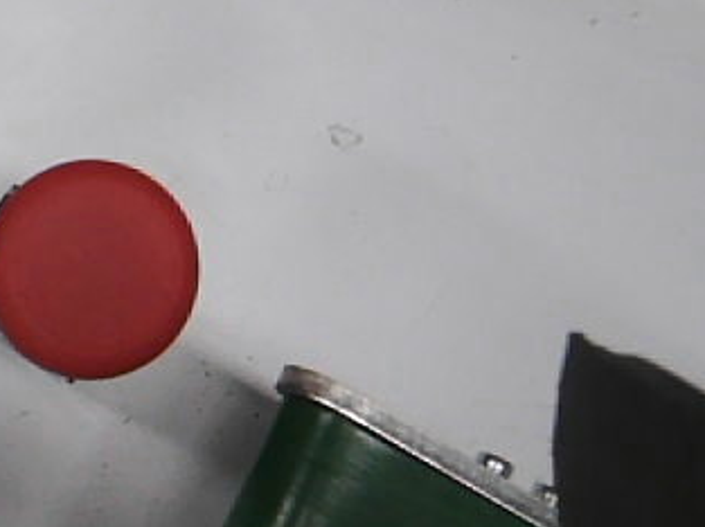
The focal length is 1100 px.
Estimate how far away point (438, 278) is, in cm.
29.2
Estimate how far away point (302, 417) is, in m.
0.21
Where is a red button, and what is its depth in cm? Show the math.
Pixel: (88, 262)
Endpoints: (90, 161), (90, 377)
Span in the image = 377 − 161 = 216 px
Physical span ≈ 3.8 cm
Depth = focal length × physical span ÷ span in the image = 1100 × 3.8 ÷ 216 = 19.4 cm
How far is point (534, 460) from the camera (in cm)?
29.0
